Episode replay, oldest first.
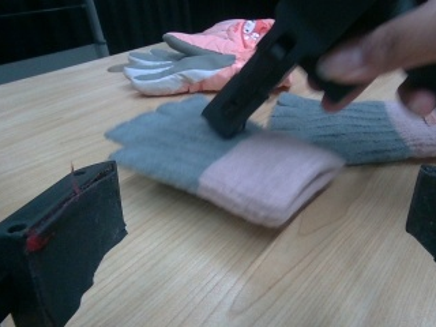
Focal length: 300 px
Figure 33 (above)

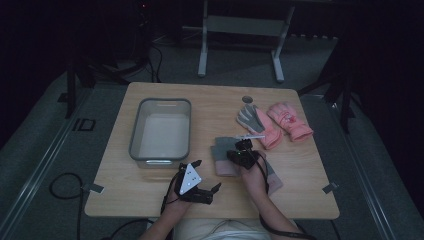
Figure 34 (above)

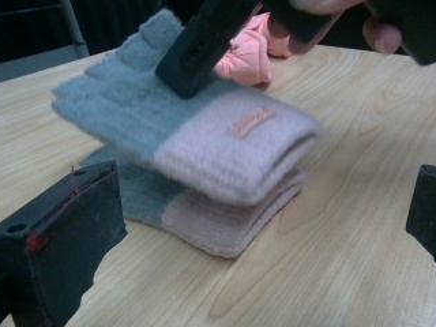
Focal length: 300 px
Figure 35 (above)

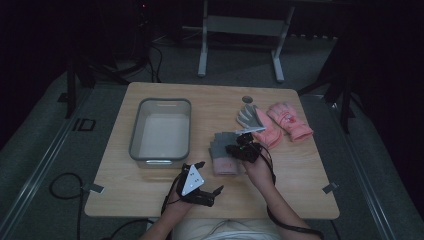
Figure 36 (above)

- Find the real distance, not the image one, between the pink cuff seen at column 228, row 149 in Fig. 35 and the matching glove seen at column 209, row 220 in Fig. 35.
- 48 millimeters
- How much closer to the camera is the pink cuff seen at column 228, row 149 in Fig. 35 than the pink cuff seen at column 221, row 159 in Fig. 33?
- 33 millimeters
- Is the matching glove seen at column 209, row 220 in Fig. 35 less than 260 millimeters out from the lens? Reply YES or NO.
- YES
